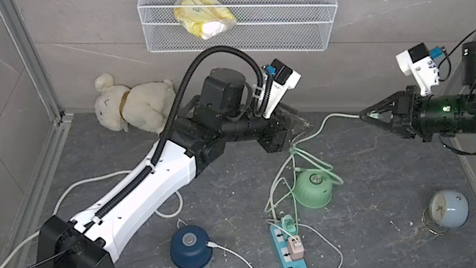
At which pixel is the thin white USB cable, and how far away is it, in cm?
(338, 251), 93.9 cm
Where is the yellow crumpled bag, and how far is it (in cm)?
(200, 13), 86.6 cm
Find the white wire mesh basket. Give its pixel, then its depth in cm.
(263, 19), 90.6 cm
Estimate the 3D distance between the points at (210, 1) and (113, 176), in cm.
51.5
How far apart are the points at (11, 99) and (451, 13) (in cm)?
114.0
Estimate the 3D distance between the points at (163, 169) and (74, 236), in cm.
13.9
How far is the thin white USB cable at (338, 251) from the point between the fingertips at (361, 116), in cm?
38.5
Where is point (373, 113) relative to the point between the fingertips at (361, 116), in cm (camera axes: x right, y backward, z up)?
1.4, 1.6, 0.4
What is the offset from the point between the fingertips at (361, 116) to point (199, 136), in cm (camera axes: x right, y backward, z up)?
-26.9, 9.7, -3.6
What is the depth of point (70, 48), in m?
1.097
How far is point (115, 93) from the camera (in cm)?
113.6
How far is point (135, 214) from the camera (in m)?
0.511
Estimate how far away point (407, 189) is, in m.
1.058
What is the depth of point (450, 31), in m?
1.065
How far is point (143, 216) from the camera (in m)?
0.531
